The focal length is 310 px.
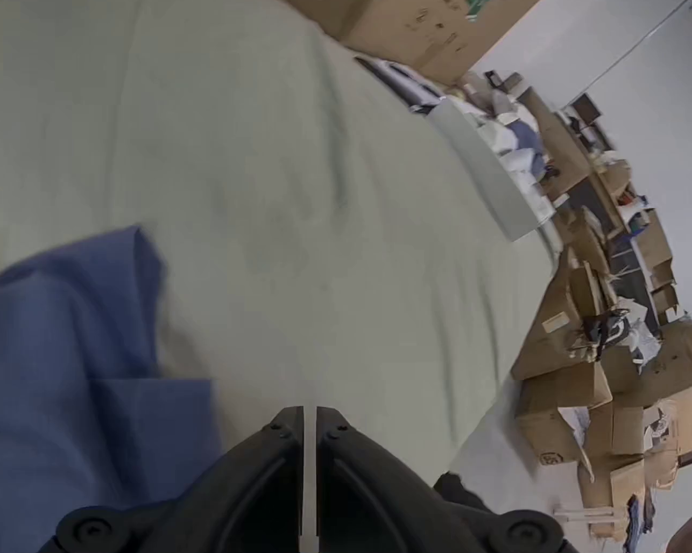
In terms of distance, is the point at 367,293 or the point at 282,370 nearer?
the point at 282,370

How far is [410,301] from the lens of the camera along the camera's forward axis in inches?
10.09

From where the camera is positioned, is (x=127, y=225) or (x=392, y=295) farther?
(x=392, y=295)

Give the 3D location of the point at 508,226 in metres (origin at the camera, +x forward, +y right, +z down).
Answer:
(0.471, 0.276, -0.084)

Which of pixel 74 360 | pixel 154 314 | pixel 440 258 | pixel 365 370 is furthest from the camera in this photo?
pixel 440 258

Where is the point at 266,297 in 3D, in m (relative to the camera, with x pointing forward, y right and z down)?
(0.182, -0.049, 0.013)

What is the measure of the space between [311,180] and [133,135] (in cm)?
14.9

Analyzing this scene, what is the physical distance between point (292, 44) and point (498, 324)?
1.582 ft

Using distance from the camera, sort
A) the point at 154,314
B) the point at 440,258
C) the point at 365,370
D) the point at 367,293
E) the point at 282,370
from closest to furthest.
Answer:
the point at 154,314, the point at 282,370, the point at 365,370, the point at 367,293, the point at 440,258

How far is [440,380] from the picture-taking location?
241mm

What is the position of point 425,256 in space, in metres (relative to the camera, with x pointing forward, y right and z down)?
(0.298, 0.080, -0.020)

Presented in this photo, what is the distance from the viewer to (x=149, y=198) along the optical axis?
0.16m

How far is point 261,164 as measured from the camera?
226 mm

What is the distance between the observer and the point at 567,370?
0.99 meters

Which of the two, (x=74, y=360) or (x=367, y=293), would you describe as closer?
(x=74, y=360)

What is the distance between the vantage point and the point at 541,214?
0.52 meters

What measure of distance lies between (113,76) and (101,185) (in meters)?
0.14

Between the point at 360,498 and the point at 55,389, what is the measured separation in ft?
0.44

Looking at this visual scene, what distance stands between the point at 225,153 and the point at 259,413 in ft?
0.61

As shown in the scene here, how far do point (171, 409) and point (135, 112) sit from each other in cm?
21.8

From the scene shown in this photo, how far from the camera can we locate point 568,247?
3.572ft

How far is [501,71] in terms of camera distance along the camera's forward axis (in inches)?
78.93

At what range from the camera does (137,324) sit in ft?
0.41
